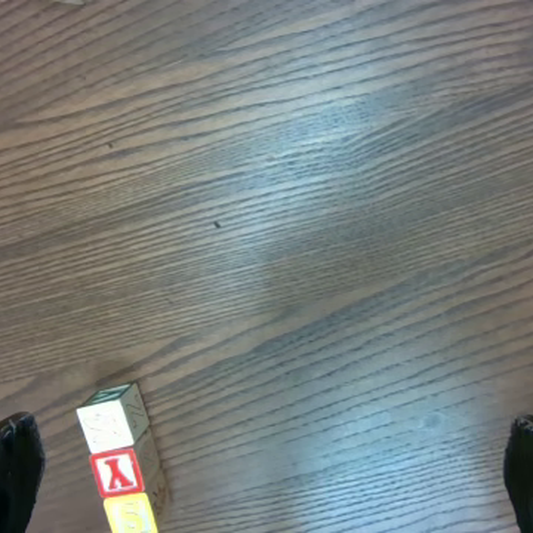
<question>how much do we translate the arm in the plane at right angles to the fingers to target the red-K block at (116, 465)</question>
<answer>9.7 cm left and 16.5 cm down</answer>
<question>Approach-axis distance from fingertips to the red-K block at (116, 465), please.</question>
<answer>14.5 cm</answer>
